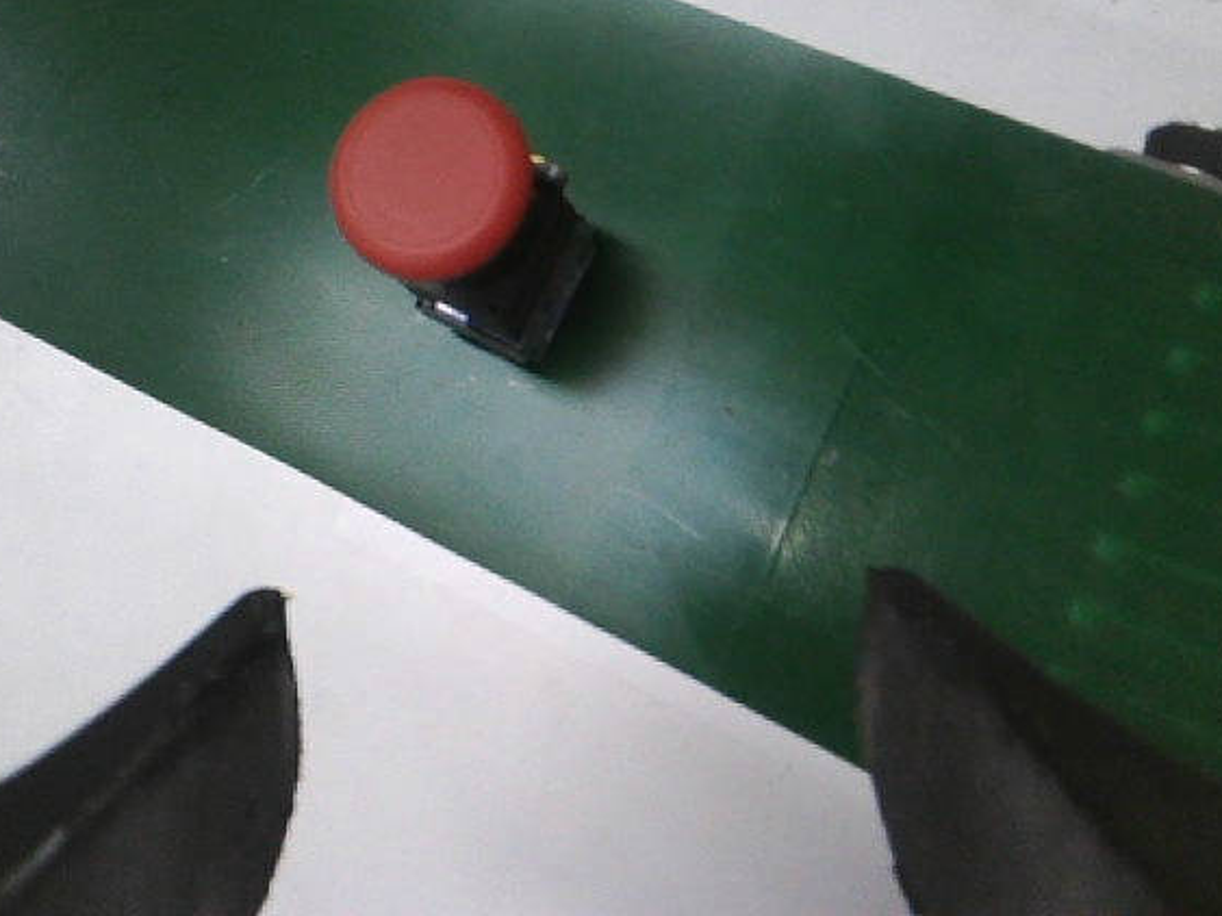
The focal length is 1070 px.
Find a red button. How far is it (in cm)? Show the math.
Position in the image: (433, 157)
Edges: (374, 264), (487, 94)
Apparent size = sqrt((487 - 374)^2 + (264 - 94)^2) = 204 px
Real size ≈ 3.6 cm
Depth = focal length * real size / apparent size = 1070 * 3.6 / 204 = 18.9 cm
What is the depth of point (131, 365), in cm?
27.2
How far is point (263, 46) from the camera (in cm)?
28.5
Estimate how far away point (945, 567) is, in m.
0.232
